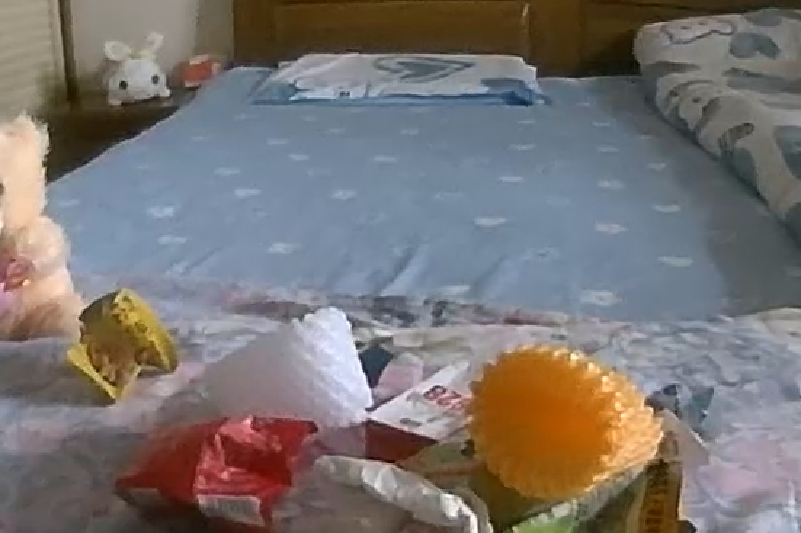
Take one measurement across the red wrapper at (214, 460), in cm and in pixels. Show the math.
Real size ≈ 6.9 cm
Endpoints: (153, 439), (290, 487)
Size in the image = √((290 − 153)² + (487 − 439)²) = 145 px
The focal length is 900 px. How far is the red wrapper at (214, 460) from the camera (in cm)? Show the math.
Distance = focal length × real size ÷ size in the image = 900 × 6.9 ÷ 145 = 42.8 cm
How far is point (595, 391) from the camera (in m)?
0.333
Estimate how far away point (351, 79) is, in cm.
209.9
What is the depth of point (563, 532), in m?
0.362
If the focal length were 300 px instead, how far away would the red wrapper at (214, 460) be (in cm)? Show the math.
Distance = focal length × real size ÷ size in the image = 300 × 6.9 ÷ 145 = 14.3 cm
